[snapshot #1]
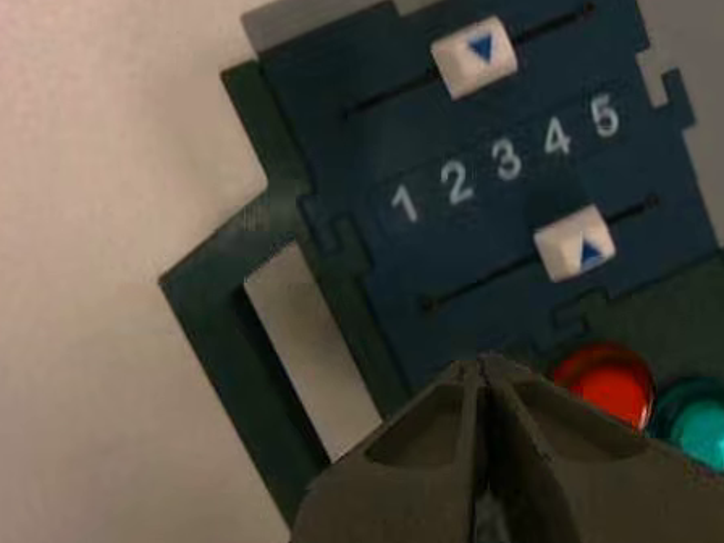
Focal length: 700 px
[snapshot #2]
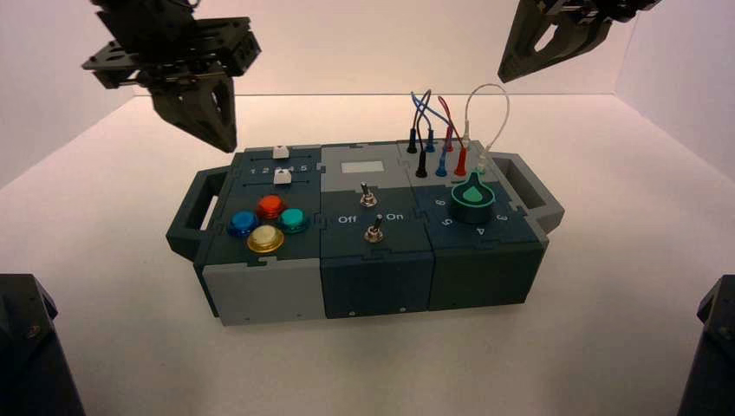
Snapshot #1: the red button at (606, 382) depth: 190 mm
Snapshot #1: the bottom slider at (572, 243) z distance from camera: 179 mm
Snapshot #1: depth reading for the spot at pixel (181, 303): 187 mm
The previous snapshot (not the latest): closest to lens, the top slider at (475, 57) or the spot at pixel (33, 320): the top slider at (475, 57)
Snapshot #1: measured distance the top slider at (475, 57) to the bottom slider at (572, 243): 54 mm
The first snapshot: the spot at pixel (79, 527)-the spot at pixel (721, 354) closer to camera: the spot at pixel (721, 354)
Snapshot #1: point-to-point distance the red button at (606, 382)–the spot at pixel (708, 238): 52 mm
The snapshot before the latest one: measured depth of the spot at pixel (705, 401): 197 mm
